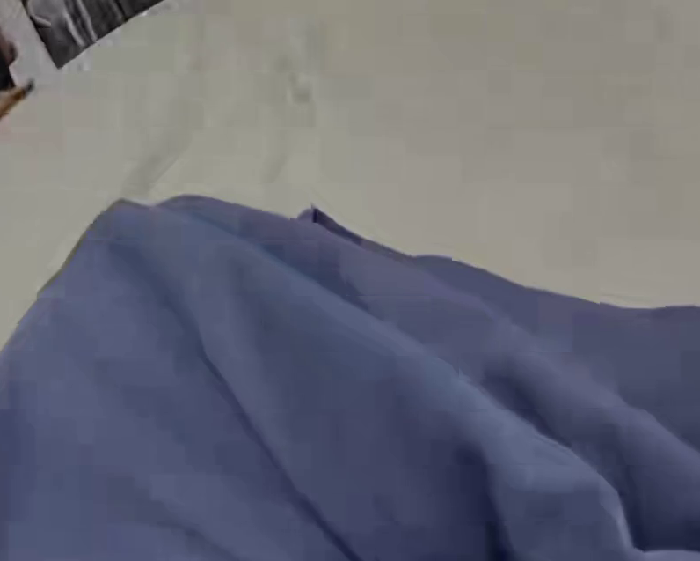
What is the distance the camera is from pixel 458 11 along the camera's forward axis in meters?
0.34

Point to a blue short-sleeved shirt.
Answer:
(336, 464)

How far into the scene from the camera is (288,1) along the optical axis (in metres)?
0.48

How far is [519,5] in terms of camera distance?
0.32 metres

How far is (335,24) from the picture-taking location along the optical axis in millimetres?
384

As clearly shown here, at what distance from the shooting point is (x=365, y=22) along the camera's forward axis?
36.8cm

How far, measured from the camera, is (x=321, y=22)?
0.40 meters
